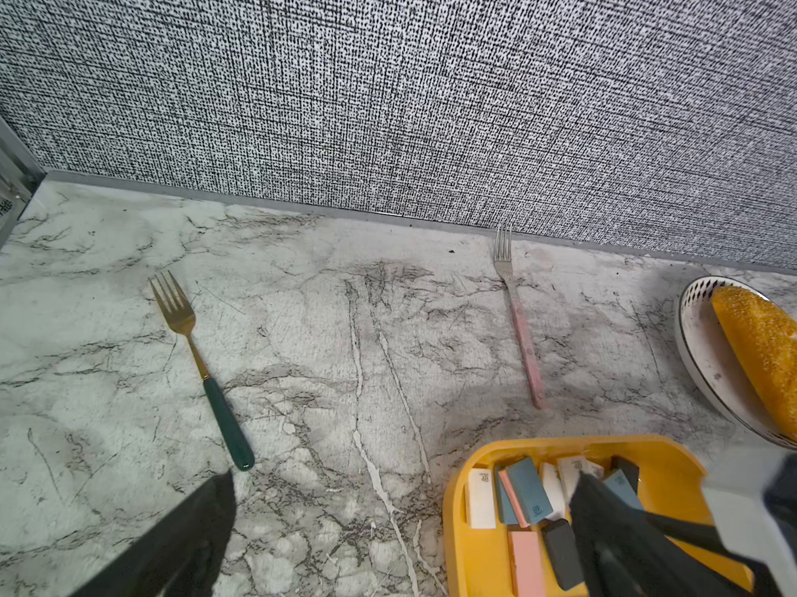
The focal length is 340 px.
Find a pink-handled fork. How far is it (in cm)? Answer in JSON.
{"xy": [502, 241], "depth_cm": 44.9}
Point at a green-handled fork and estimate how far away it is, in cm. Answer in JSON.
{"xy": [177, 309], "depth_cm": 32.8}
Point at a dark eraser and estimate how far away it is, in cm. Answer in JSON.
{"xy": [557, 534], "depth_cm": 8.1}
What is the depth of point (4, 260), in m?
0.320
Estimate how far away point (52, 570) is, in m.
0.238
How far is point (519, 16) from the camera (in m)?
0.294
